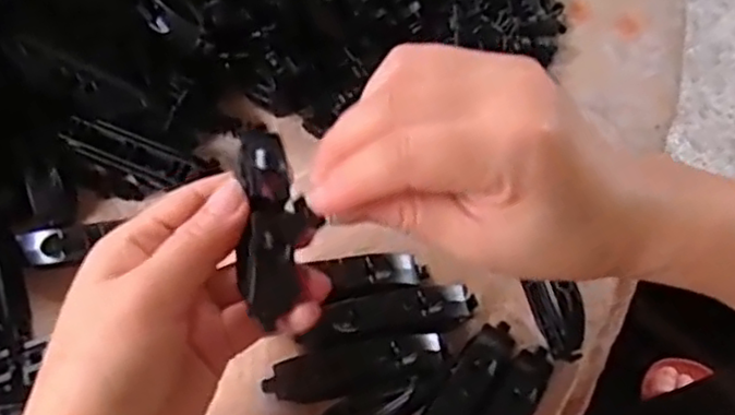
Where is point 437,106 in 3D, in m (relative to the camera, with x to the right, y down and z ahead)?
(0.022, -0.032, 0.227)

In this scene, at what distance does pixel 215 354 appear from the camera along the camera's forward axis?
10.85 inches

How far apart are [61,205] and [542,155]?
0.242 meters

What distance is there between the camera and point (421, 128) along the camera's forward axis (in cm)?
22.3

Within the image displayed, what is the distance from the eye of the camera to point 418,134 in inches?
8.75

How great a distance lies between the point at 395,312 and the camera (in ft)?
1.036

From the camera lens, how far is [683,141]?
3.941 feet

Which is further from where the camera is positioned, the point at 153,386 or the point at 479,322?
the point at 479,322

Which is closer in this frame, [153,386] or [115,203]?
[153,386]

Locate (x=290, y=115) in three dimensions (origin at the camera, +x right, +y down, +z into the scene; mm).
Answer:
(-40, -48, 371)

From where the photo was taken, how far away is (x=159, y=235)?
267 mm

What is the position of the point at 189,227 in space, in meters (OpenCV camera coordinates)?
(-0.064, 0.007, 0.255)

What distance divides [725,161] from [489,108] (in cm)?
113.3

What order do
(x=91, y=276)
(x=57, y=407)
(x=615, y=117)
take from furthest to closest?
(x=615, y=117) > (x=91, y=276) > (x=57, y=407)

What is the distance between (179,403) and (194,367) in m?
0.015

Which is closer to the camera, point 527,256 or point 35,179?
point 527,256

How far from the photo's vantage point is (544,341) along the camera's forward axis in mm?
326

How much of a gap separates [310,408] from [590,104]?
213 mm

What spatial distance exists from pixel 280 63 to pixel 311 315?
153 mm

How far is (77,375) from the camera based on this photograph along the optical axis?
0.228 metres

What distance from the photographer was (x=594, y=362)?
39.8 centimetres

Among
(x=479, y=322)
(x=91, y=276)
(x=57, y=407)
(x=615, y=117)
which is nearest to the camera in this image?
(x=57, y=407)

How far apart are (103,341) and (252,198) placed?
0.237 ft
